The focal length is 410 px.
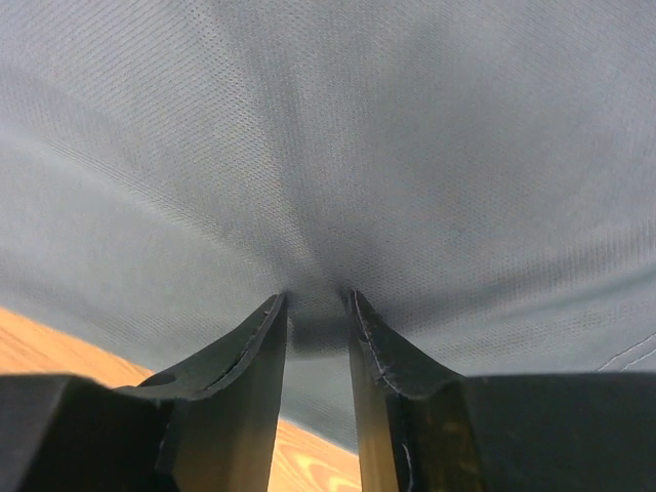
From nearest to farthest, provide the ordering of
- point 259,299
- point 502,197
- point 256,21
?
point 256,21
point 502,197
point 259,299

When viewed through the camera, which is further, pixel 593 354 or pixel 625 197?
pixel 593 354

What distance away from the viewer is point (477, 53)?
4.02 inches

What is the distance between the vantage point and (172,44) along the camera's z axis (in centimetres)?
10.6

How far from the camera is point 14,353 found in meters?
0.176

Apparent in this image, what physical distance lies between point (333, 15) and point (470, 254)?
8.2cm

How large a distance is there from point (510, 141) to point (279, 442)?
16.7 cm

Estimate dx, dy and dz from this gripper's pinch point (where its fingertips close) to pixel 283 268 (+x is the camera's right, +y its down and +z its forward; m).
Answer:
(-0.011, -0.013, -0.008)

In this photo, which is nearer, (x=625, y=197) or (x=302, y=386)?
(x=625, y=197)

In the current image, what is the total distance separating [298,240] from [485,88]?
71 mm

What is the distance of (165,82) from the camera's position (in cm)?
11.1

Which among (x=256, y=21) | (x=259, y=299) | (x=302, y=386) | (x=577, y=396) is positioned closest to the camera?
(x=577, y=396)

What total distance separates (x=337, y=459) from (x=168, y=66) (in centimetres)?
18.6

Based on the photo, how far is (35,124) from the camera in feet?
0.395

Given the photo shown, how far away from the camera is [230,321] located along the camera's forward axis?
15.6 centimetres

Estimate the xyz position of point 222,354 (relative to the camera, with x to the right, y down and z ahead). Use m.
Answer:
(-0.024, 0.023, 0.090)

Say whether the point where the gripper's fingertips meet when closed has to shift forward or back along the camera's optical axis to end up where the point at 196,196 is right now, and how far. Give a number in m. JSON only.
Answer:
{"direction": "back", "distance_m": 0.020}

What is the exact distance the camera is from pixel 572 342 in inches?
5.90

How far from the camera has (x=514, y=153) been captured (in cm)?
11.5

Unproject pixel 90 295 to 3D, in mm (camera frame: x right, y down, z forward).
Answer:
(-92, 18, 155)

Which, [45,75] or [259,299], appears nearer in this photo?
[45,75]

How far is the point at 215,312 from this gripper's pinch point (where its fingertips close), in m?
0.039

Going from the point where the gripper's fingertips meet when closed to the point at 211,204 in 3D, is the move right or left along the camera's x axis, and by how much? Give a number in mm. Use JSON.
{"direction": "left", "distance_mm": 33}

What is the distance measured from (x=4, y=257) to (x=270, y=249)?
0.101 m

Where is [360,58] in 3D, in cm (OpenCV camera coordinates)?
(0.8, -4.9, 10.5)

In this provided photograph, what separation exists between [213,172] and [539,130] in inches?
3.74

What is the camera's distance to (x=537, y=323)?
14.6 cm
